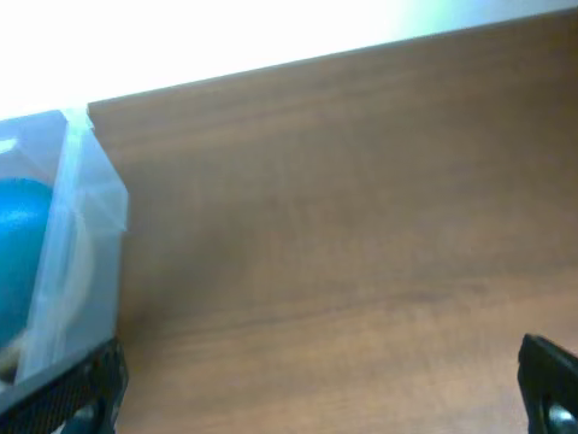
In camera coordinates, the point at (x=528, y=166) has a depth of 0.446 m.
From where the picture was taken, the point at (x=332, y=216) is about 0.449 m away.
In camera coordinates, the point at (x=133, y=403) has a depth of 0.370 m.
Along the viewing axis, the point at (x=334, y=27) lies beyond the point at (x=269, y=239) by 0.122 m.
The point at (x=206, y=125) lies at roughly 0.559 m from the camera.
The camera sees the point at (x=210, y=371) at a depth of 0.375 m.
